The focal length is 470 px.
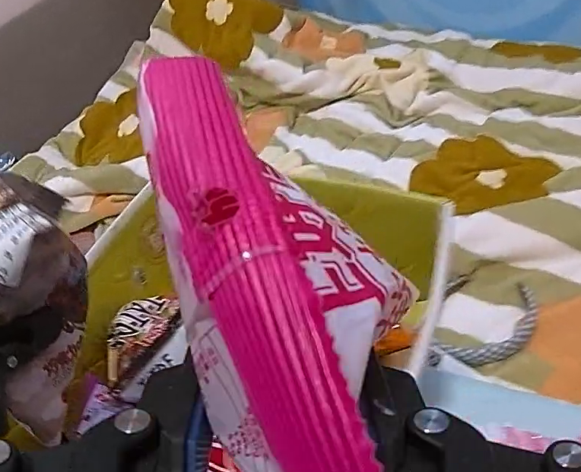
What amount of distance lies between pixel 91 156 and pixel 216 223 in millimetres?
1018

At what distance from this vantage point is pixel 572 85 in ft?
2.66

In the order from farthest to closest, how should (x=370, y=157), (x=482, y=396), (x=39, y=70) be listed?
(x=39, y=70) > (x=370, y=157) > (x=482, y=396)

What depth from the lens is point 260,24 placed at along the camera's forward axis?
1056 mm

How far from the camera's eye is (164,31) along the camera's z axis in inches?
44.36

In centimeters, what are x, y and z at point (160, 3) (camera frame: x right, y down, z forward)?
(-42.8, -76.5, 136.2)

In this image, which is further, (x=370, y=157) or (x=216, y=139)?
(x=370, y=157)

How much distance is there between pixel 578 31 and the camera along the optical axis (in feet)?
3.70

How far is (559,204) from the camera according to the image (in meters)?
0.63

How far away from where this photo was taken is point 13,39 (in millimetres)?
1015

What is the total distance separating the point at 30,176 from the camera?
90.4 centimetres

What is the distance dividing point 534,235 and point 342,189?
405mm

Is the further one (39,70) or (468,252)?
(39,70)

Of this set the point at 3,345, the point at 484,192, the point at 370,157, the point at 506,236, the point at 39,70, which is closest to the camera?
the point at 3,345

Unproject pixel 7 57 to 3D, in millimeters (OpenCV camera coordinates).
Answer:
(-750, -469, 1010)

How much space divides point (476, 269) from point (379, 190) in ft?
1.16

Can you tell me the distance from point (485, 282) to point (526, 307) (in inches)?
2.91

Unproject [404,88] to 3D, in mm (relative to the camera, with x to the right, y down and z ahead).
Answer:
(246, -312, 942)

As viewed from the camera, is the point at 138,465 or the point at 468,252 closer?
the point at 138,465

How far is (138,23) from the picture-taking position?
51.69 inches

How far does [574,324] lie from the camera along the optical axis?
1.661ft

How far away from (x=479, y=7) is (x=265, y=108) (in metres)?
0.78

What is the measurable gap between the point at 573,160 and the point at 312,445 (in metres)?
0.82
